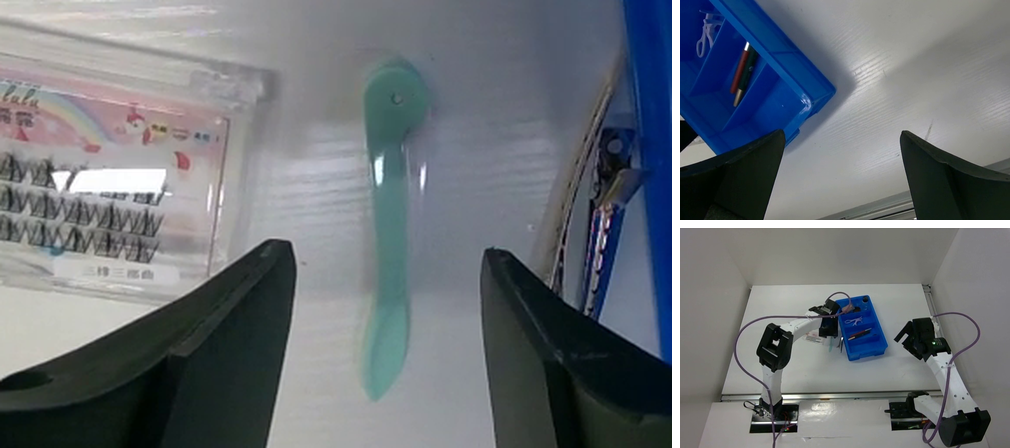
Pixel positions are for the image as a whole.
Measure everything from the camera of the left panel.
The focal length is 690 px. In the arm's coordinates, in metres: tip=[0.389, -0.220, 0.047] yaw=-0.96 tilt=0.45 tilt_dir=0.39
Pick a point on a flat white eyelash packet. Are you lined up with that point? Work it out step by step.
Flat white eyelash packet: pixel (35, 168)
Going straight down, the gripper lands at: (375, 196)
Offset right in the picture ≈ -0.083 m
Offset up in the picture ≈ 0.010 m
Picture right, in the arm's axes = (cos(yaw), sin(yaw)) = (cos(-0.96), sin(-0.96)) = (0.574, -0.819)
Picture up, in the arm's axes = (-sin(yaw), cos(yaw)) = (0.819, 0.574)
Move = offset right × picture right + offset up × picture up = -0.083 × (0.574, -0.819) + 0.010 × (0.819, 0.574) = (-0.039, 0.074) m
Target = tip + move = (0.389, -0.220) + (-0.039, 0.074) = (0.350, -0.146) m
Distance to move = √((-0.039)² + 0.074²) = 0.084 m
Lined up (within 0.02 m)? 0.084 ≥ 0.02, so no
